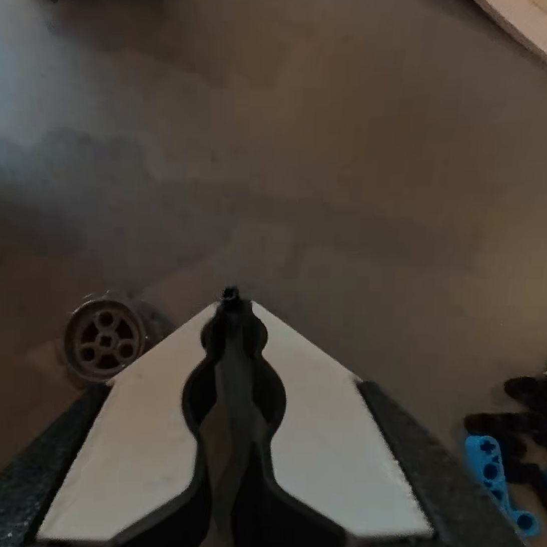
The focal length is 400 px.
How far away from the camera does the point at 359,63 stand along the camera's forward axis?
0.644 feet

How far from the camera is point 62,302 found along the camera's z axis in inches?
6.06

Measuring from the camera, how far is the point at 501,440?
0.132 m

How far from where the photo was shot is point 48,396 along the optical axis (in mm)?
140

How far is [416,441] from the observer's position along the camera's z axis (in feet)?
0.254

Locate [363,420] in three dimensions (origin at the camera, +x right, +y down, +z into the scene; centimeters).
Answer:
(1.8, 3.2, 8.2)

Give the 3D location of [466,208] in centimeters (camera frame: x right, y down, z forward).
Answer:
(7.3, -2.1, 17.2)

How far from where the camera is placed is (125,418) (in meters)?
0.078

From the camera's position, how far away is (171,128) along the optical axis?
18.4 cm

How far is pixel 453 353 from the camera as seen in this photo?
0.495 ft

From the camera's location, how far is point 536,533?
0.127 metres
